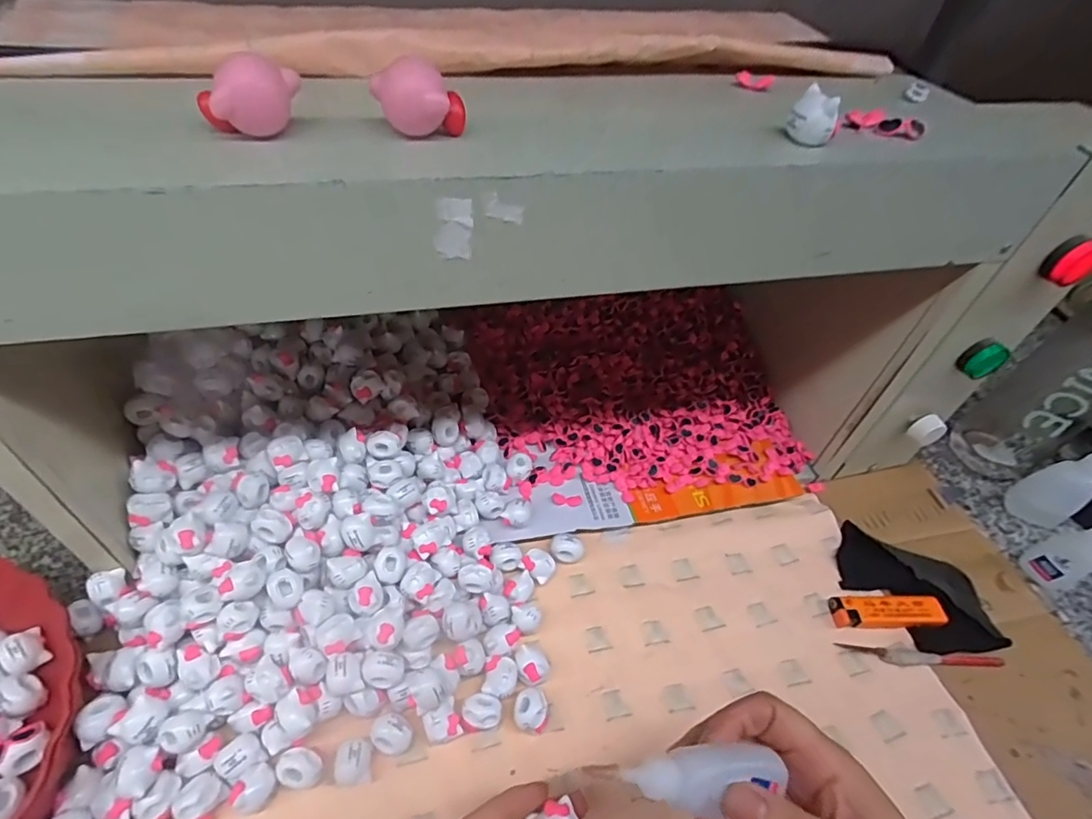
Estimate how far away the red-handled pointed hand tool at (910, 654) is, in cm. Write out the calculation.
Edge pixels: (846, 650), (1000, 658)
True span across the view ~ 11.3 cm
Apparent span = sqrt((1000 - 846)**2 + (658 - 650)**2) = 154 px
Focal length ~ 540 px
Depth = focal length * true span / apparent span = 540 * 11.3 / 154 = 39.6 cm
